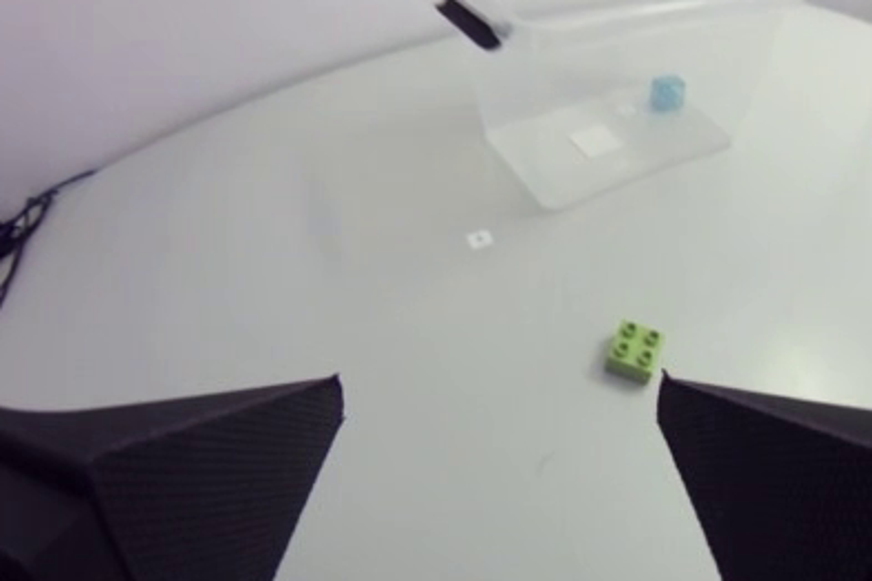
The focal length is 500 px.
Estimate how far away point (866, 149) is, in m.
0.465
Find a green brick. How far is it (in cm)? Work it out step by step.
Location: (637, 349)
Opposite edges: (621, 378), (647, 327)
Apparent size = √((647 - 621)² + (378 - 327)²) = 57 px
Physical size ≈ 3.9 cm
Depth = focal length × physical size / apparent size = 500 × 3.9 / 57 = 34.2 cm
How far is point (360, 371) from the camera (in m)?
0.338
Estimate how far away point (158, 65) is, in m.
0.511
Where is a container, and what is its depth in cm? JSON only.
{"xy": [613, 63], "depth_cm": 32.9}
